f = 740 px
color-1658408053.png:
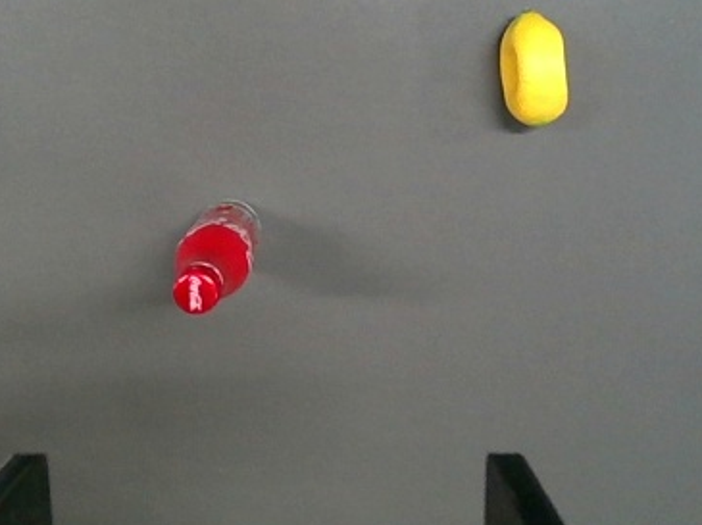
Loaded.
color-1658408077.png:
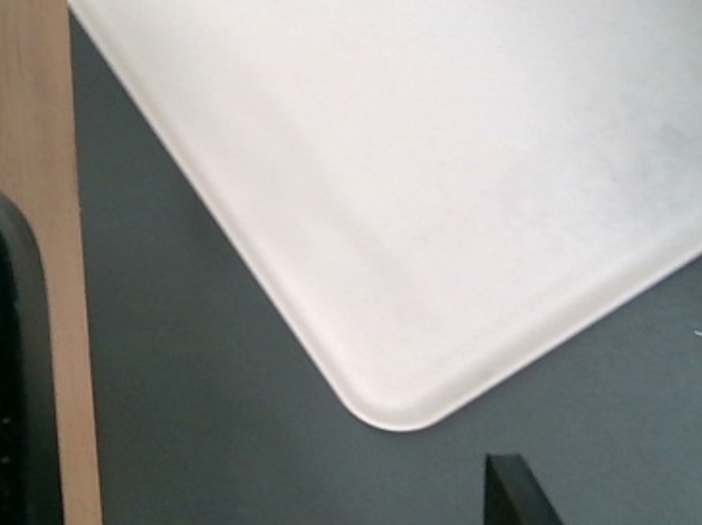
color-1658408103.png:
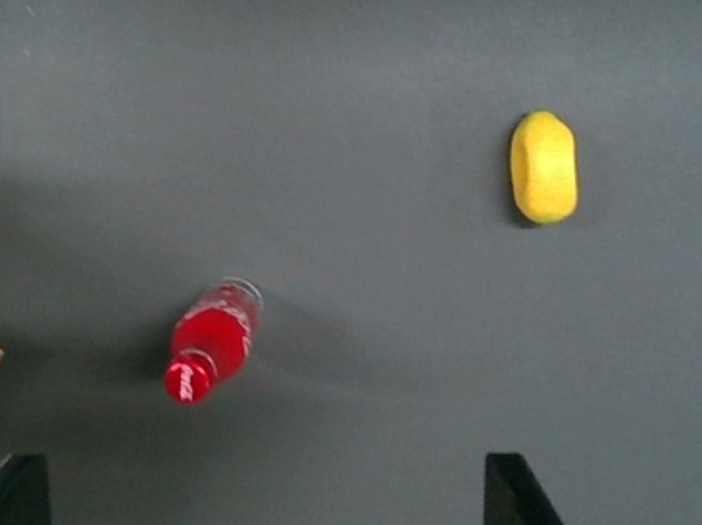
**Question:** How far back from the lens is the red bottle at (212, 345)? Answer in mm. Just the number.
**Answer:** 473

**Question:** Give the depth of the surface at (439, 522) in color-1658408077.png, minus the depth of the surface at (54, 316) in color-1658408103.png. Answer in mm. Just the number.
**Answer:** -212

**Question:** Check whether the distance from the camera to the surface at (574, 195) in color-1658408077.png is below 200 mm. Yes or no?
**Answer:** no

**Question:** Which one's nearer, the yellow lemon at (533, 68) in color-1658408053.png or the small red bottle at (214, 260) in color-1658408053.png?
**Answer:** small red bottle

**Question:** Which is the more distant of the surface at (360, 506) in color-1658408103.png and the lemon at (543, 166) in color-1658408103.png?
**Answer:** surface at (360, 506) in color-1658408103.png

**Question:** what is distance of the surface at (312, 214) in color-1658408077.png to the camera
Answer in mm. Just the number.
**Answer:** 386

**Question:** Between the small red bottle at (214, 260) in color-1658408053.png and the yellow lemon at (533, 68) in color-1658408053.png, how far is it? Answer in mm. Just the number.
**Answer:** 276

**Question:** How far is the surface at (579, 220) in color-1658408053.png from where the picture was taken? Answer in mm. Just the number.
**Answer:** 632

